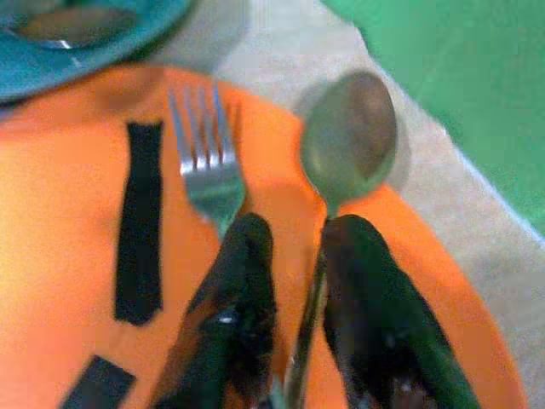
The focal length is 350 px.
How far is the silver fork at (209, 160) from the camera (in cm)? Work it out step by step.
Actual size ≈ 2.4 cm
Opposite edges: (180, 167), (236, 155)
Size in pixels = sqrt((236 - 180)^2 + (167 - 155)^2) = 57 px
Depth = focal length * actual size / size in pixels = 350 * 2.4 / 57 = 14.7 cm
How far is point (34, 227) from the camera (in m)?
0.128
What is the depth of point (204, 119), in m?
0.153
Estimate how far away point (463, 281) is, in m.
0.138
